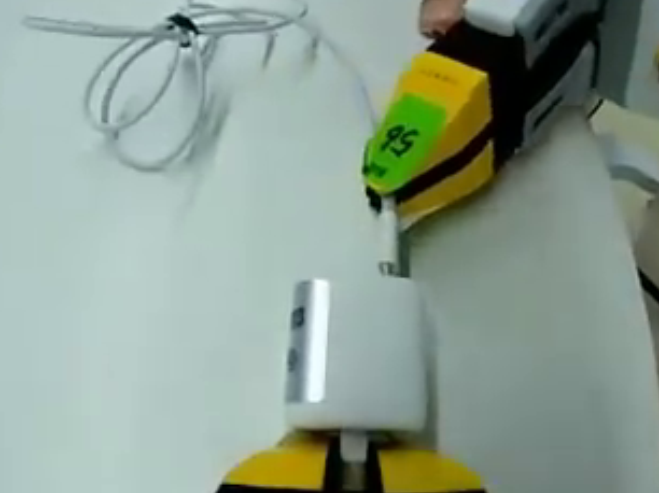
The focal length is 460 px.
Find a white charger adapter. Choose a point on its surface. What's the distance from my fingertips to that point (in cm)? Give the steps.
Where the fingertips would meet: pixel (332, 397), depth: about 12.4 cm
White charger adapter: pixel (356, 349), depth: about 10.5 cm
Ahead = object depth - fingertip depth = 10.5 - 12.4 = -1.9 cm
Right of the fingertips: about 0.6 cm
Down from the fingertips: about -2.0 cm
Distance = sqrt(ahead^2 + right^2 + down^2) = sqrt((-1.9)^2 + 0.6^2 + (-2.0)^2) = 2.8 cm
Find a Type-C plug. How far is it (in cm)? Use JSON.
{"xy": [388, 259], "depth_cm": 13.8}
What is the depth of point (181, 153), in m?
0.18
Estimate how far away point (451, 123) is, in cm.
13.1
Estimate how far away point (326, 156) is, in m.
0.19
